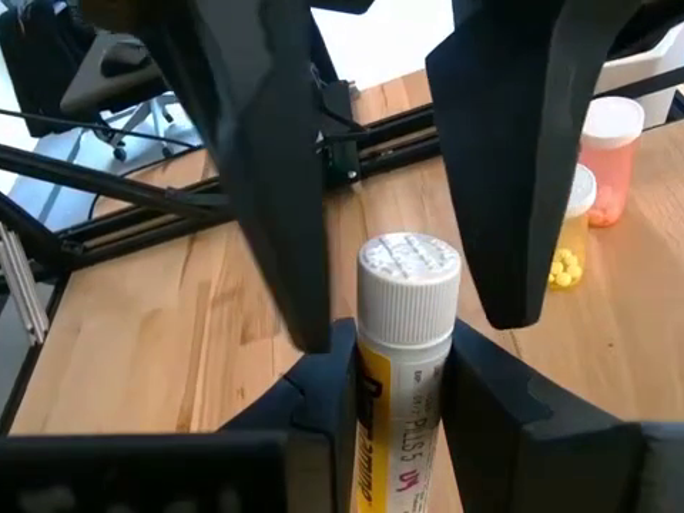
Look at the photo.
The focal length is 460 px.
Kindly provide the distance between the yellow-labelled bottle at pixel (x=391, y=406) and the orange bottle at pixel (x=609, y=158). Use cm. 16.8 centimeters
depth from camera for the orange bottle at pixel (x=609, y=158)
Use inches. 7.8 inches
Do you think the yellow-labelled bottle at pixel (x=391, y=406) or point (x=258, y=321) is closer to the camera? The yellow-labelled bottle at pixel (x=391, y=406)
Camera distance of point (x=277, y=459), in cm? 3.5 centimeters
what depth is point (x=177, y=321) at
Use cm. 50.6 centimeters
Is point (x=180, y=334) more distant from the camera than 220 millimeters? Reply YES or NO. YES
